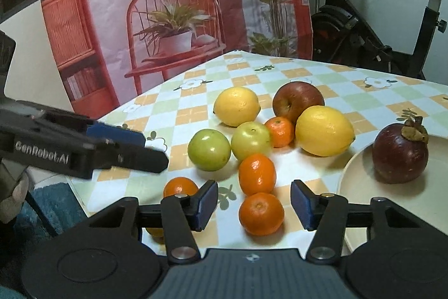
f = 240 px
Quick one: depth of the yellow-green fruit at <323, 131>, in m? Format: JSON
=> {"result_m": 0.235}
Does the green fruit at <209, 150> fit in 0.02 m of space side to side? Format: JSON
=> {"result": false}
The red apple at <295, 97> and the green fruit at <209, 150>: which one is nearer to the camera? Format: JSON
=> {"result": "green fruit"}
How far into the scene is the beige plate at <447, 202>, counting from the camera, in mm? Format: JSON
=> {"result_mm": 161}
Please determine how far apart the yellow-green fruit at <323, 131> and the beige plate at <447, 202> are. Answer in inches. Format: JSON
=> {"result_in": 6.0}
